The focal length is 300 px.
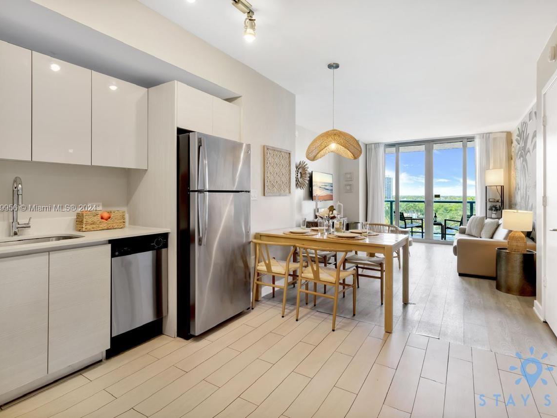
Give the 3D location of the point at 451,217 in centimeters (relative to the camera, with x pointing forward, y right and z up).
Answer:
(717, 428, -21)

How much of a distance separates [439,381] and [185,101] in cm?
282

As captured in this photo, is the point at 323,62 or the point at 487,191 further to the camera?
the point at 487,191

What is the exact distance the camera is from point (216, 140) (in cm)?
261

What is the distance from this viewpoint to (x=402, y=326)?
2.67 meters

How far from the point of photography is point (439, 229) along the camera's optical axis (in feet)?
24.0

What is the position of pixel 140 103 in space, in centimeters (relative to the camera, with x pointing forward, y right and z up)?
(264, -120, 92)

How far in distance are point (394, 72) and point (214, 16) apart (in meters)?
2.10

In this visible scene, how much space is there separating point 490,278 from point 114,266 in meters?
4.70

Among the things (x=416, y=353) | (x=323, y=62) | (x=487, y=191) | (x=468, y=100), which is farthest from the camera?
(x=487, y=191)

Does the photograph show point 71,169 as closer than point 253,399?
No

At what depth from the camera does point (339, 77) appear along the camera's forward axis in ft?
11.5

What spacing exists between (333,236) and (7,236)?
2603mm

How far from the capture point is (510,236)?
3.69 m

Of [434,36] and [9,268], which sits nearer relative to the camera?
[9,268]

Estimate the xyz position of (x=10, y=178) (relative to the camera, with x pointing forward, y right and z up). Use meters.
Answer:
(2.20, -1.91, 0.22)

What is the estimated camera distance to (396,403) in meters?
1.67

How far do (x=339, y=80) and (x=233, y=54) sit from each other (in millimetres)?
1344

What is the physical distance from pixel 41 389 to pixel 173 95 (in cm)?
222

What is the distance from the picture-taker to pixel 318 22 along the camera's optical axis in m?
2.44

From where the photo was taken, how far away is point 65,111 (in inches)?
85.0

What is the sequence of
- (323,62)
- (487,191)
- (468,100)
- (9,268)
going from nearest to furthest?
1. (9,268)
2. (323,62)
3. (468,100)
4. (487,191)

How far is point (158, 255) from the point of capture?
8.18 ft
